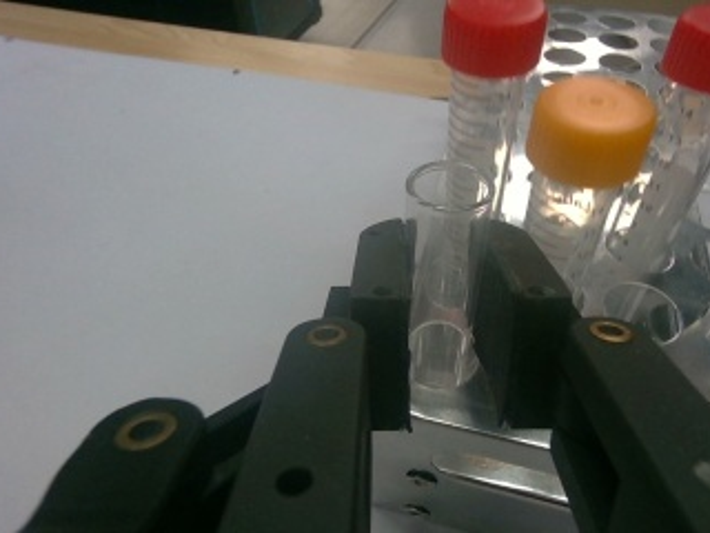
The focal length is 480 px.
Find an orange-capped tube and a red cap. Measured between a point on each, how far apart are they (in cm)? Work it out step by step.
Orange-capped tube: pixel (593, 118), depth ≈ 8.0 cm
Red cap: pixel (493, 27), depth ≈ 9.1 cm
Offset in the image plane ≈ 2.5 cm
Depth offset = 9.1 − 8.0 = 1.1 cm
Distance = √(offset in the image plane² + depth offset²) = √(2.5² + 1.1²) = 2.7 cm
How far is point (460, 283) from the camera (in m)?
0.09
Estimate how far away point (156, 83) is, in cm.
34.0
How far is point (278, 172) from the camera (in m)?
0.28
